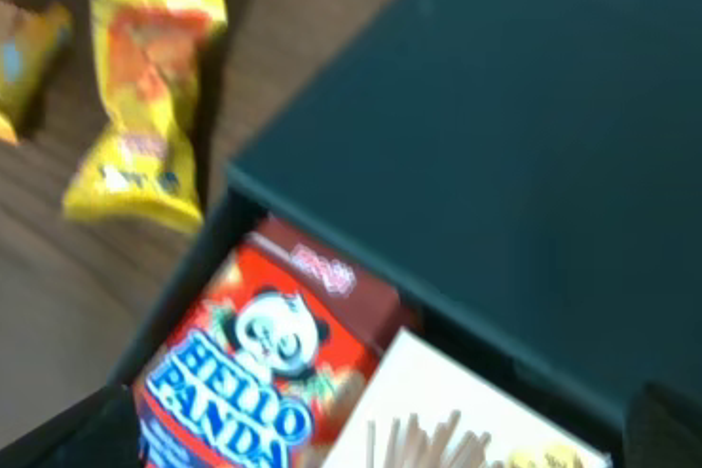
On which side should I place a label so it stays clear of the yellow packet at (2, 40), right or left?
right

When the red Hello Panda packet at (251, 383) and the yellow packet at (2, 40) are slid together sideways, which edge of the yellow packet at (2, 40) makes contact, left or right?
right

